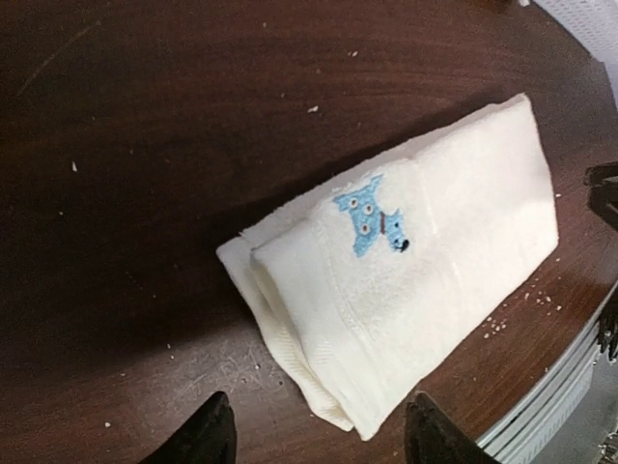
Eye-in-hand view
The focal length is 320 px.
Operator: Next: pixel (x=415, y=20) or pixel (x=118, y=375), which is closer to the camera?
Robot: pixel (x=118, y=375)
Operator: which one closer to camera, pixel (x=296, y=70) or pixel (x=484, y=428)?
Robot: pixel (x=296, y=70)
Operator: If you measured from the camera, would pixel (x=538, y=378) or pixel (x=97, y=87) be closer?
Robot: pixel (x=97, y=87)
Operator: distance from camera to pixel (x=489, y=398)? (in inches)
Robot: 9.1in
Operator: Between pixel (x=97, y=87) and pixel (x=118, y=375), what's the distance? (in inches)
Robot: 5.4in
